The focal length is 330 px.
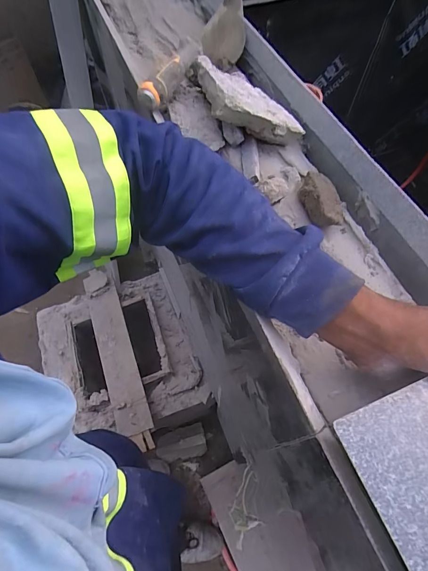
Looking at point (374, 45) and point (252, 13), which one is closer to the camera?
point (252, 13)

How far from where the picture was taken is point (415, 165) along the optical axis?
1.564 m

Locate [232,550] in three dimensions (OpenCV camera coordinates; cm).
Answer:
(5.8, 85.0, 107.4)

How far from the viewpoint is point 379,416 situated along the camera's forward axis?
220 mm

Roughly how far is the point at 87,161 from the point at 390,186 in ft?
1.007

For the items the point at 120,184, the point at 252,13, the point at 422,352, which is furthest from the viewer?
the point at 252,13

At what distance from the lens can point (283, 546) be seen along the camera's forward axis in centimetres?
104.3

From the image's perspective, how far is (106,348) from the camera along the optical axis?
3.431 feet

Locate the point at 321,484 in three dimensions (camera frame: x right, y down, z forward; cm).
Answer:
(33.1, 61.4, 103.3)

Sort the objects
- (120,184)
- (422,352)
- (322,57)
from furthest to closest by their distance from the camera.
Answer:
(322,57) > (120,184) > (422,352)

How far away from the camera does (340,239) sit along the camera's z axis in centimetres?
38.5

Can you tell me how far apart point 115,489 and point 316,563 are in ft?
3.375

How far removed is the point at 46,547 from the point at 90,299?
3.330 feet

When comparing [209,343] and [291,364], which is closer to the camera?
[291,364]

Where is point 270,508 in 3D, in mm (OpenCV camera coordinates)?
(180, 714, 1071)

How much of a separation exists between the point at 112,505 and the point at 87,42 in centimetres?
93.2

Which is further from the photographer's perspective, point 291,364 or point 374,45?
point 374,45

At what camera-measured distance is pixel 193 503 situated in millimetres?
1158

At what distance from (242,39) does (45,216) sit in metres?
0.440

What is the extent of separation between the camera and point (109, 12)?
62.0 centimetres

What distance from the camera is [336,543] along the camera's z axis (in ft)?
3.293

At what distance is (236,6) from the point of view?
0.533 meters

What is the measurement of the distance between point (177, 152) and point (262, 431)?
0.981 meters
